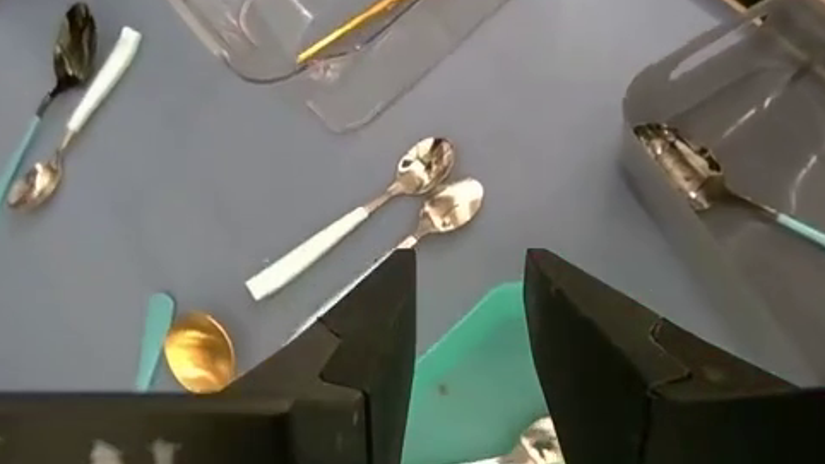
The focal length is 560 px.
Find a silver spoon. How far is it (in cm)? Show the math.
Location: (427, 161)
Edge pixels: (261, 298), (450, 145)
Span in pixels = sqrt((450 - 261)^2 + (298 - 145)^2) = 243 px
Real span: about 15.2 cm
Depth = focal length * real span / span in pixels = 560 * 15.2 / 243 = 35.0 cm
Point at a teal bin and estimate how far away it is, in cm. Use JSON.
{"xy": [476, 399], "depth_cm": 31.8}
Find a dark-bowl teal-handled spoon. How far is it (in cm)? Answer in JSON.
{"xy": [77, 40], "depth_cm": 42.5}
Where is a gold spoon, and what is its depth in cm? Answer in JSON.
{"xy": [199, 350], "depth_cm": 33.5}
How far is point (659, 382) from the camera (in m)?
0.060
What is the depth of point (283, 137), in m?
0.385
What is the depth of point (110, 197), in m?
0.398
